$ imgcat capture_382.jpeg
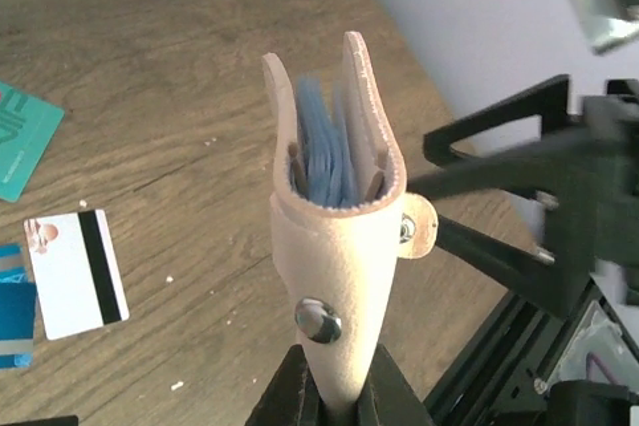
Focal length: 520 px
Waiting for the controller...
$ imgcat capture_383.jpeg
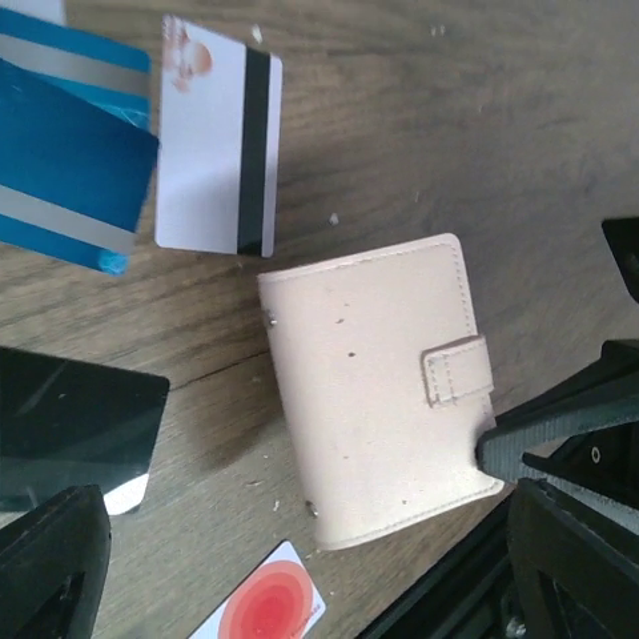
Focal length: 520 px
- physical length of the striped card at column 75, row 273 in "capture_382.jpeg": 8 centimetres.
